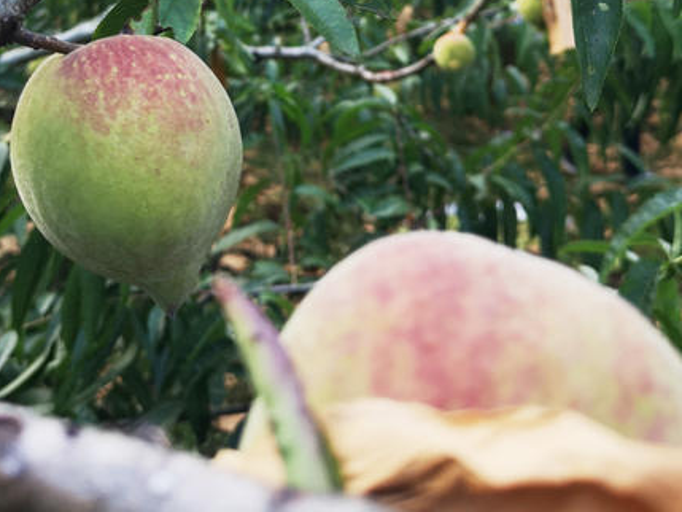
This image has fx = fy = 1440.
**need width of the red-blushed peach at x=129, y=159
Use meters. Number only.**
0.072

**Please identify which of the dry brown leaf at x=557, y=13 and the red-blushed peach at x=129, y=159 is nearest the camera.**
red-blushed peach

